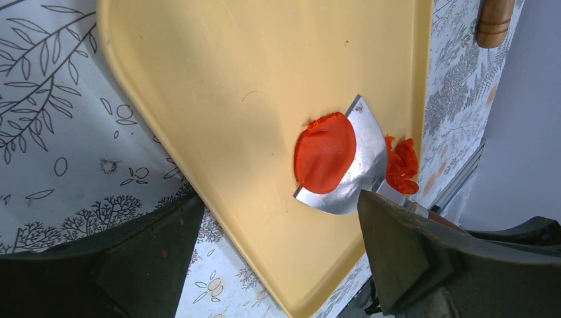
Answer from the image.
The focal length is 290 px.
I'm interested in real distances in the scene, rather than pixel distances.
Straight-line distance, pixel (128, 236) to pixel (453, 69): 0.374 m.
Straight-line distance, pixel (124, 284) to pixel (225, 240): 0.102 m.
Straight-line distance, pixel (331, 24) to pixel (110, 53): 0.121 m.
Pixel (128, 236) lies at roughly 0.083 m from the camera.
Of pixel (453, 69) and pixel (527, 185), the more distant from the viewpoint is pixel (527, 185).
